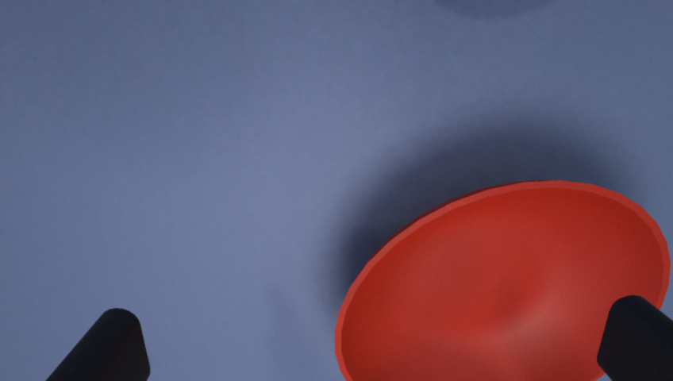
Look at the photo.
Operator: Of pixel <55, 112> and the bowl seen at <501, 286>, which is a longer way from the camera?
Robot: the bowl seen at <501, 286>
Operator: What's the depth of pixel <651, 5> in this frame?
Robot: 15.1 centimeters
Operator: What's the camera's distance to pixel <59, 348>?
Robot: 21.0 centimeters
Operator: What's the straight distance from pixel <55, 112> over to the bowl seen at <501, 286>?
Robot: 22.3 centimeters
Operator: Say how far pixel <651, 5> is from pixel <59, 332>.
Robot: 31.0 centimeters
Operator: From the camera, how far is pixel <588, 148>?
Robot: 17.9 centimeters
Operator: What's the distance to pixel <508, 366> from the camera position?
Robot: 22.6 centimeters
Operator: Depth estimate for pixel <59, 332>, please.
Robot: 20.4 centimeters
